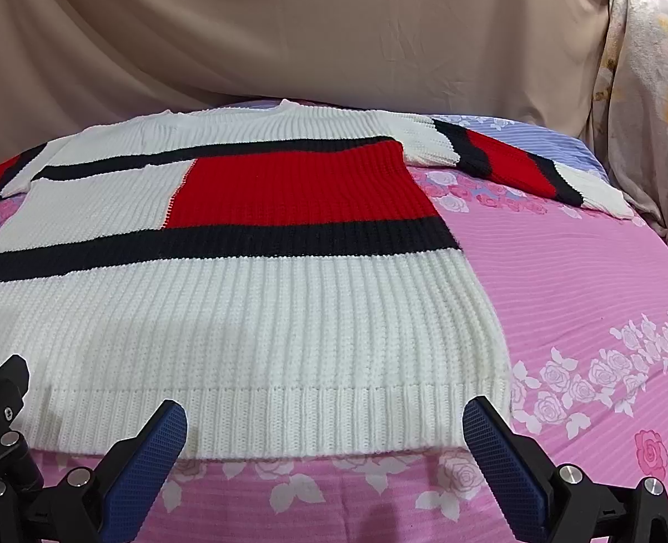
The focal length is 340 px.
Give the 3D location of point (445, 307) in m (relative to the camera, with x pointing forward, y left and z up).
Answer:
(0.194, -0.065, -0.020)

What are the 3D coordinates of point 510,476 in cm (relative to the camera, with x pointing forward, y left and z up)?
(7.2, -4.9, -5.4)

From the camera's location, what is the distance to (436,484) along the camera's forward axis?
12.0 centimetres

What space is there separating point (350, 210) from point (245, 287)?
0.371ft

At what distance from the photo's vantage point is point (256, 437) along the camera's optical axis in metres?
0.131

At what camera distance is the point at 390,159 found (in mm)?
352

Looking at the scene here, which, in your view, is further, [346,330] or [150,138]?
[150,138]

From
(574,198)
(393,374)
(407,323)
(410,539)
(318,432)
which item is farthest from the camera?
(574,198)

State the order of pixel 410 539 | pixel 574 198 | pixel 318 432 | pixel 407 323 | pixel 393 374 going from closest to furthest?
pixel 410 539
pixel 318 432
pixel 393 374
pixel 407 323
pixel 574 198

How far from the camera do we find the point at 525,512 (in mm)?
61

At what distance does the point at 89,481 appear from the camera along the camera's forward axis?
5.6 cm

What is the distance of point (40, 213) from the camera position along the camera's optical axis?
26.1 centimetres

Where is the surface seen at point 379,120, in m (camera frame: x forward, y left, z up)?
(0.460, -0.065, 0.217)

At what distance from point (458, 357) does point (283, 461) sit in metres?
0.102

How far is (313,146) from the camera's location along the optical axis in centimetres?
37.6

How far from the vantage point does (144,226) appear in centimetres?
24.3

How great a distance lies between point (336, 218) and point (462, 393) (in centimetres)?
15.8

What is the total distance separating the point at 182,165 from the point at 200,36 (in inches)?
10.39

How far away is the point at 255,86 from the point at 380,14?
0.239 m

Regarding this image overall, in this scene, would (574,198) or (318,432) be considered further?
(574,198)

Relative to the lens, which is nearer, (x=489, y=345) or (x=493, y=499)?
(x=493, y=499)

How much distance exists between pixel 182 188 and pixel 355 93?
36.7 cm

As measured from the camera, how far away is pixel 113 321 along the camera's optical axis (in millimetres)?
169
